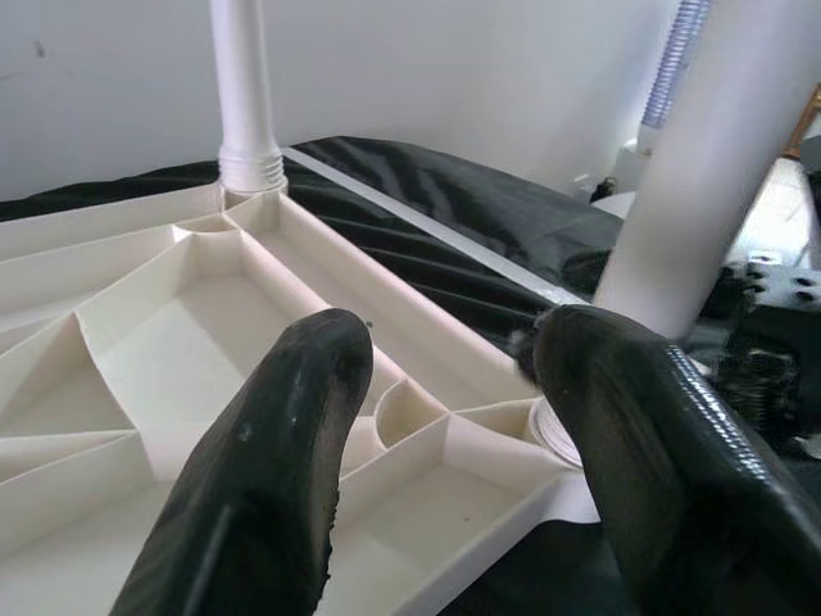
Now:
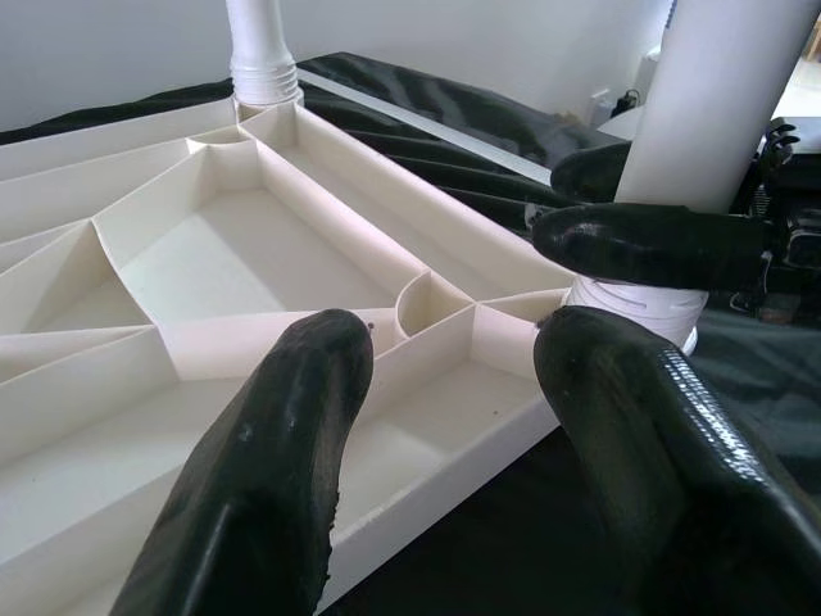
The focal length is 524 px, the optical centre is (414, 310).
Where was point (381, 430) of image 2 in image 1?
[355, 544]
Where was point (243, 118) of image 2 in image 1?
[228, 206]
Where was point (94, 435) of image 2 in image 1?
[59, 545]
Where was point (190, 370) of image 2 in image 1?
[167, 470]
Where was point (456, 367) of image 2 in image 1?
[429, 478]
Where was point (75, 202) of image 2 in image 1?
[57, 286]
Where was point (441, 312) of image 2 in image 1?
[417, 422]
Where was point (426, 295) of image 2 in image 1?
[403, 404]
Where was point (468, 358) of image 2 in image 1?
[441, 468]
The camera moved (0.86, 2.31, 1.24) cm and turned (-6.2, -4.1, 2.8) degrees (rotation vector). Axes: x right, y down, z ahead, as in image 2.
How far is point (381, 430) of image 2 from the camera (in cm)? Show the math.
Same point in image 1: (355, 544)
Lens distortion: small
With the camera's turn undone = (355, 544) rotated by (6.2, 4.1, -2.8) degrees = (404, 480)
Shift in y = 480 − 430 = 50 px
Pixels from centre = 480 − 310 = 170 px
Depth = (focal length × move down − pixels from centre × move ahead) / shift = (524 × 2.31 − 170 × 1.24) / 50 = (1210.44 − 210.8) / 50 = 999.64 / 50 = 20.0 cm
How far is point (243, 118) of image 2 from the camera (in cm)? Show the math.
Same point in image 1: (228, 206)
Lens distortion: small
With the camera's turn undone = (228, 206) rotated by (6.2, 4.1, -2.8) degrees = (259, 157)
Shift in y = 157 − 118 = 39 px
Pixels from centre = 157 − 310 = -153 px
Depth = (focal length × move down − pixels from centre × move ahead) / shift = (524 × 2.31 − (-153) × 1.24) / 39 = (1210.44 − (-189.72)) / 39 = 1400.16 / 39 = 35.9 cm
